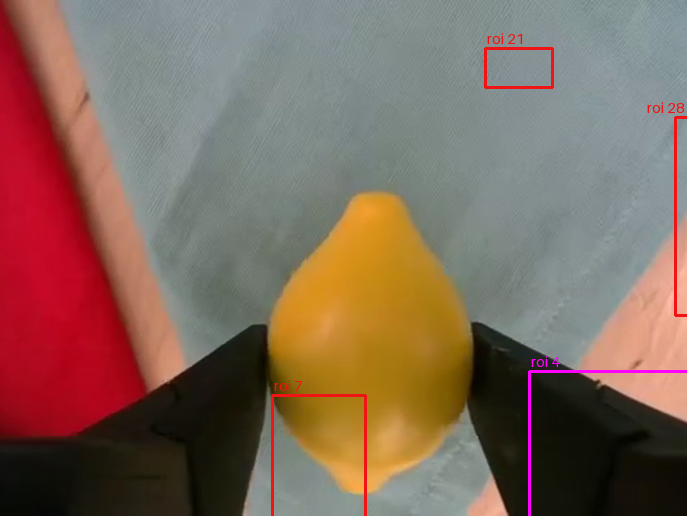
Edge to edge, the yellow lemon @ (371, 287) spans 43 mm.
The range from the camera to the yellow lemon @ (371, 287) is 86 mm.
